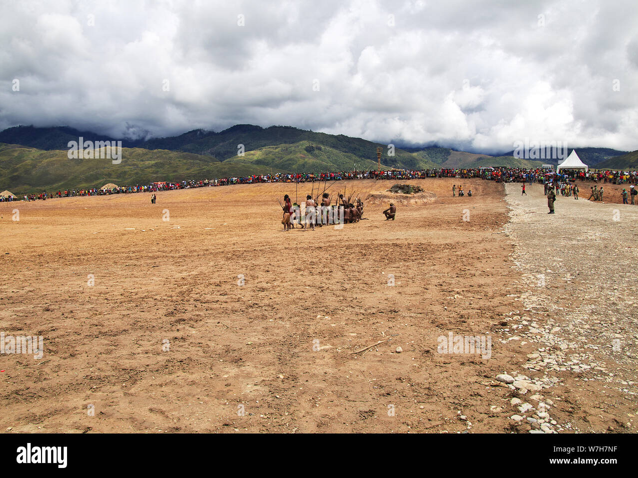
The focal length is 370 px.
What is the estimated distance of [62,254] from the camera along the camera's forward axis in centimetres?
1440

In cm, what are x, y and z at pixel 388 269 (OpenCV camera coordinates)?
(202, 89, 1077)

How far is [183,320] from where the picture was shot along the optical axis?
702 centimetres

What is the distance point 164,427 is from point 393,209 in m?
22.7

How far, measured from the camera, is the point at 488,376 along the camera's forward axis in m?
4.65

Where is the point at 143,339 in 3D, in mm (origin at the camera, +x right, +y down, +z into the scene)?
(-2949, 1692, 6150)

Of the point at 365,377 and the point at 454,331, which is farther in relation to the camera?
the point at 454,331

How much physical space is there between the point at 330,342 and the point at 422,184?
60.3m

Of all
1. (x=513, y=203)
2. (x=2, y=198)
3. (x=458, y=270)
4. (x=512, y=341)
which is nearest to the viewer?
(x=512, y=341)

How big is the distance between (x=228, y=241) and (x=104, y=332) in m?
11.1

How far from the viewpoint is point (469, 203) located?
129ft

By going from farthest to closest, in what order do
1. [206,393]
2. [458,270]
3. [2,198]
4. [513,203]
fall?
1. [2,198]
2. [513,203]
3. [458,270]
4. [206,393]

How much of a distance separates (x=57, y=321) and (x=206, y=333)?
3129 millimetres

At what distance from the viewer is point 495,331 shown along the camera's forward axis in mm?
5928

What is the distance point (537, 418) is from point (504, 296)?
13.8 feet

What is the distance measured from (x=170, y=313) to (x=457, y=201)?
42.7 m

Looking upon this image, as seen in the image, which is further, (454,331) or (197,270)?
(197,270)

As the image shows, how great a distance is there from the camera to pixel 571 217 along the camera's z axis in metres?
19.8

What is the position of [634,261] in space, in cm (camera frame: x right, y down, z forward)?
(810, 57, 949)

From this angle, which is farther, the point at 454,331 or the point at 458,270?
the point at 458,270
